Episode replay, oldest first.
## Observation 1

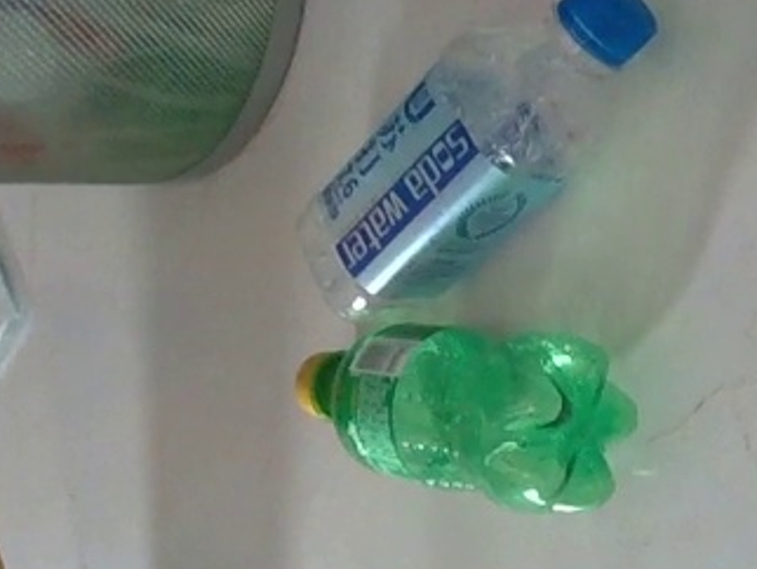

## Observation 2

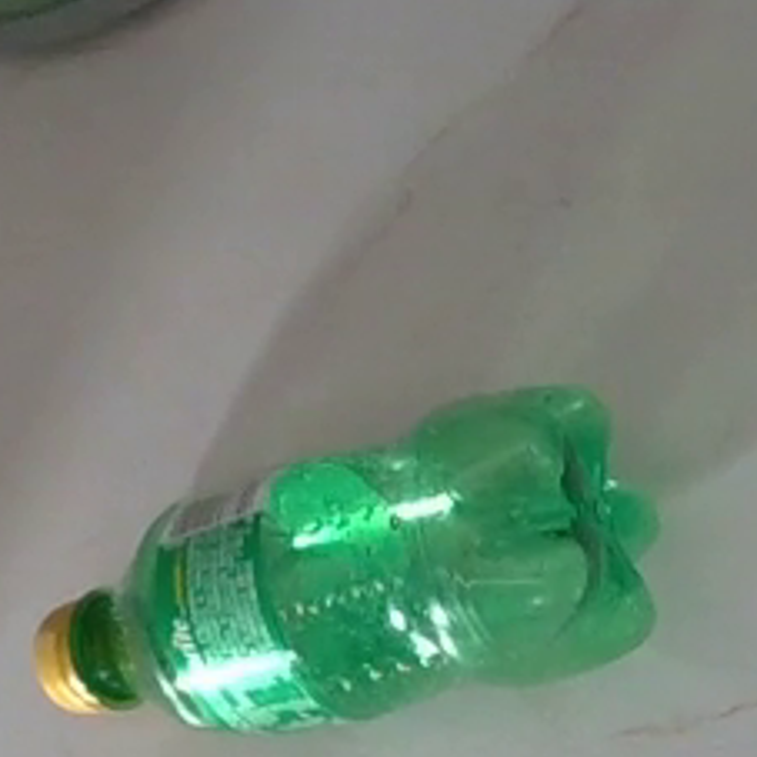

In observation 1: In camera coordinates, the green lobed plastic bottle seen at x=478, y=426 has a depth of 31.1 centimetres.
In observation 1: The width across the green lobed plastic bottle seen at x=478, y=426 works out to 5.6 centimetres.
